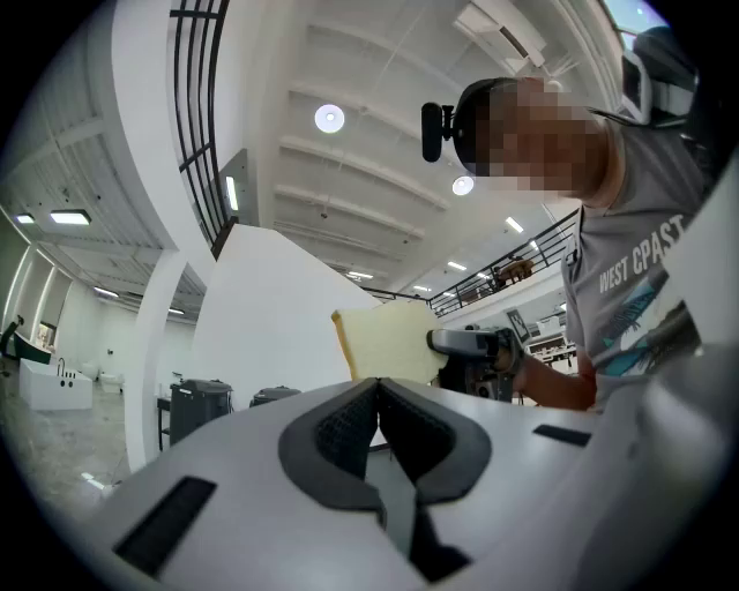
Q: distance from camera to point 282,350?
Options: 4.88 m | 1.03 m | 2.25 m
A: 2.25 m
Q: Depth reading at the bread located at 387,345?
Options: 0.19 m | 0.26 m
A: 0.19 m
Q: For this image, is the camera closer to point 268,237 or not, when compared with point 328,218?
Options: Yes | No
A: Yes
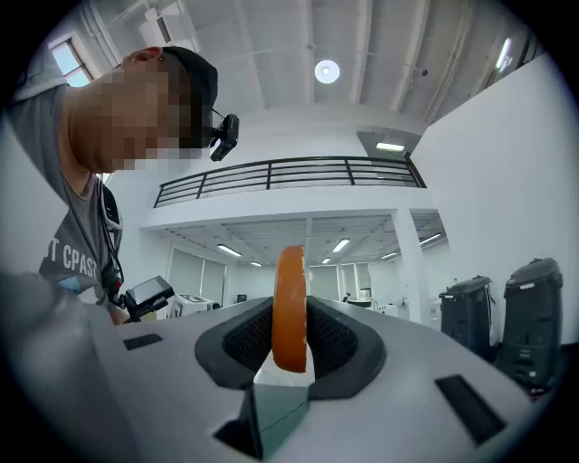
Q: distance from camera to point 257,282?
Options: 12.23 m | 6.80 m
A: 6.80 m
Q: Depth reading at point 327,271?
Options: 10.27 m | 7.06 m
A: 7.06 m
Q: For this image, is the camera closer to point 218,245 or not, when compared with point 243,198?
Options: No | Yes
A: No
